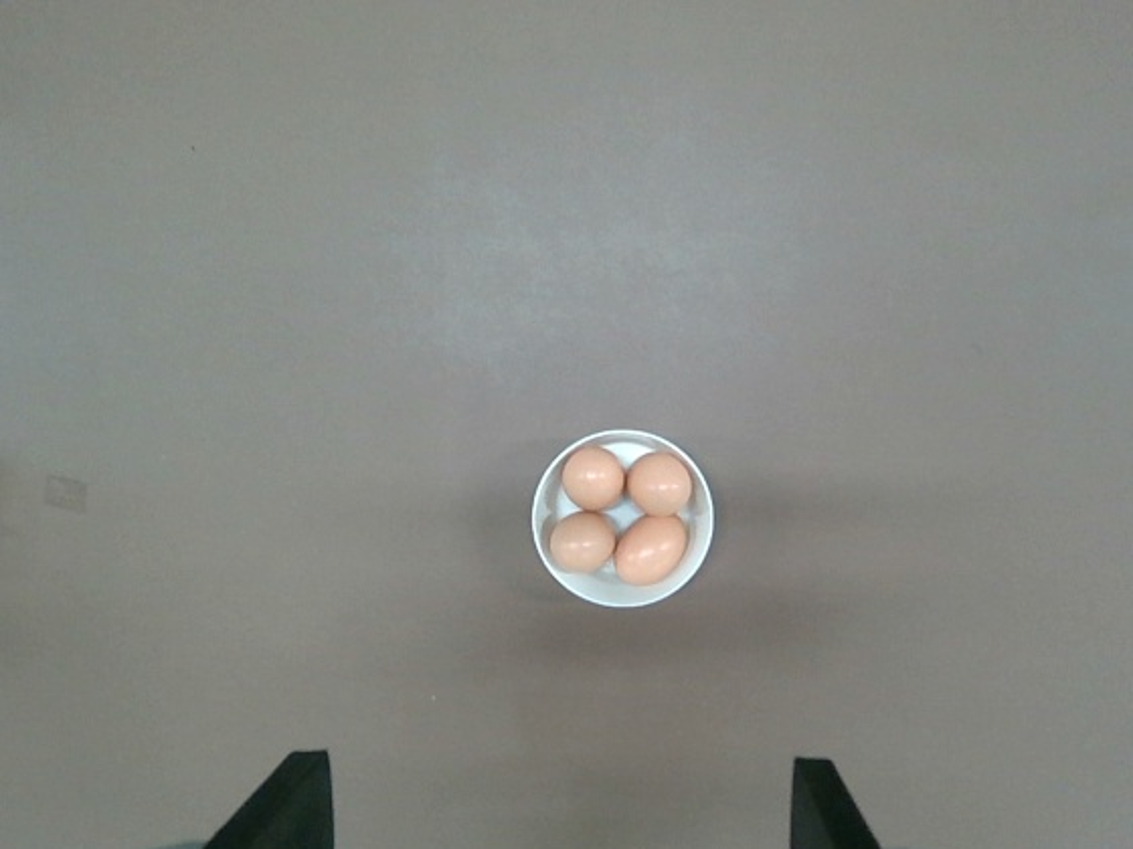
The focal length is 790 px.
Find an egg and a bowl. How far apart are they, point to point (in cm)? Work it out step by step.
Egg: at (652, 546), depth ≈ 50.3 cm
Bowl: at (599, 587), depth ≈ 52.5 cm
Difference in the image plane ≈ 4.5 cm
Depth difference = 52.5 − 50.3 = 2.2 cm
Distance = √(difference in the image plane² + depth difference²) = √(4.5² + 2.2²) = 5.0 cm
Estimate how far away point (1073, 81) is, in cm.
51.3
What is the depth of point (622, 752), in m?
0.590
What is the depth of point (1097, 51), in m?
0.510
